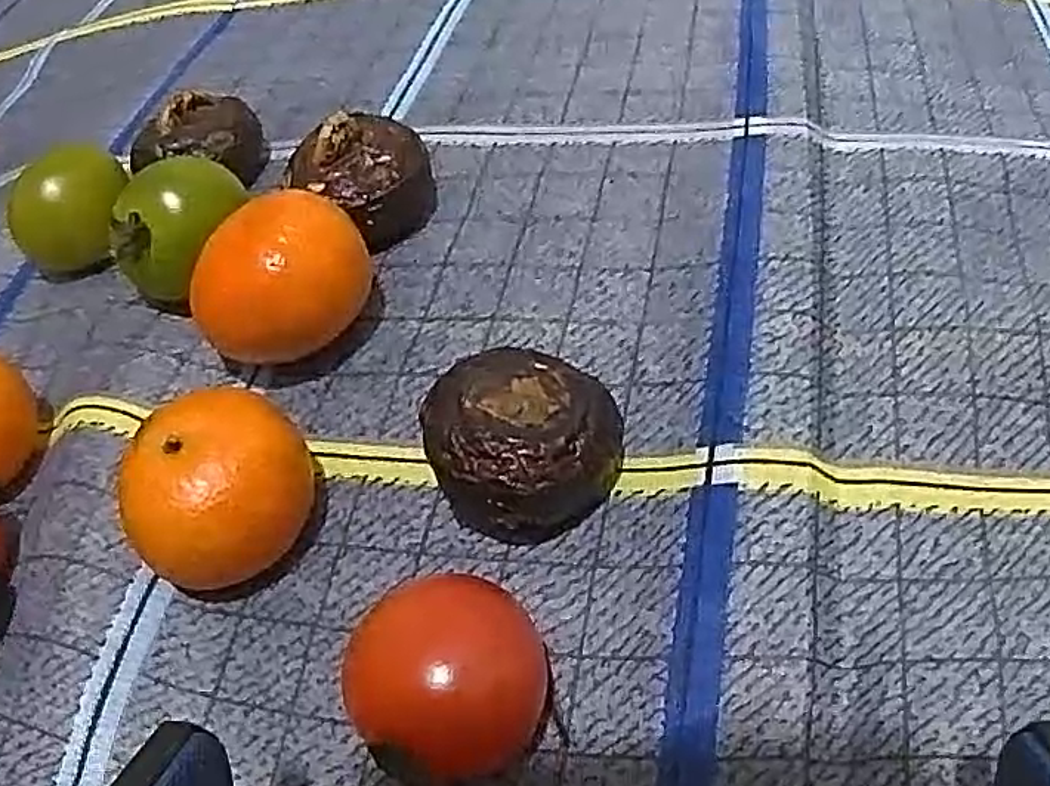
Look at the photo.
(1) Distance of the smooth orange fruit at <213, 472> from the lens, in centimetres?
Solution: 14.6 cm
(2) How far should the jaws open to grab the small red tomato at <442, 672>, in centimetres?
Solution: 3.0 cm
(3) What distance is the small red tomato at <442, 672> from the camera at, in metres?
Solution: 0.123 m
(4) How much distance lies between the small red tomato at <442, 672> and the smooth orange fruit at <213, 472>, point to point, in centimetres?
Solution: 5.8 cm
